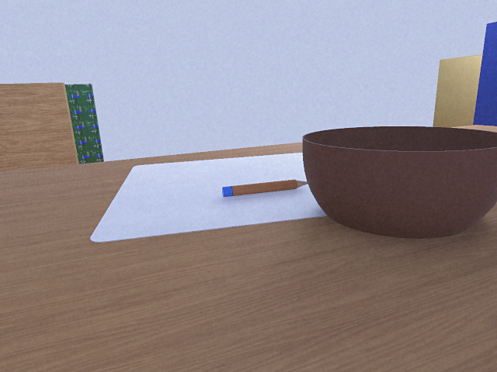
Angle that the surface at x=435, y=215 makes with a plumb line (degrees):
21°
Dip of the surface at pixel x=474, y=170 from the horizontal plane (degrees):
87°
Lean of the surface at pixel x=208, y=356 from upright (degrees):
90°
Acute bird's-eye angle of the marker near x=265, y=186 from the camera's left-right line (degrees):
14°
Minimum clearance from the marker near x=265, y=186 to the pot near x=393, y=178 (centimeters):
4.4 centimeters
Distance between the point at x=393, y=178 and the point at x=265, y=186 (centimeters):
21.1 centimeters
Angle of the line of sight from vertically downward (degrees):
75°
